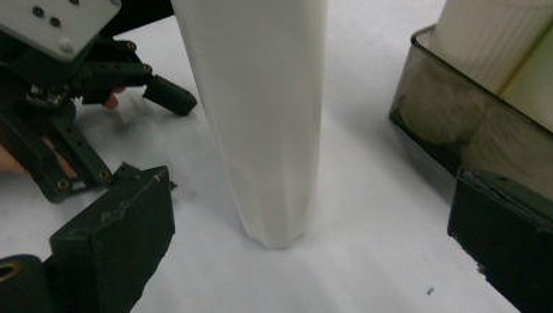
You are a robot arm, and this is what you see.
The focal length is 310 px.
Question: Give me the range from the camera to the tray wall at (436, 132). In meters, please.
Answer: 0.220 m

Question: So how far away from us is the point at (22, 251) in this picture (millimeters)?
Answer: 214 mm

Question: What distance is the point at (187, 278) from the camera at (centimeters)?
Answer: 19.8 cm

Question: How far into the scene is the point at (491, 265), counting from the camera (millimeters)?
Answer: 74 mm

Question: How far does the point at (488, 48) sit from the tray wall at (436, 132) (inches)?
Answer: 2.7 in

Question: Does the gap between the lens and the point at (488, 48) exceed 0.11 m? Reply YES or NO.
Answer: YES

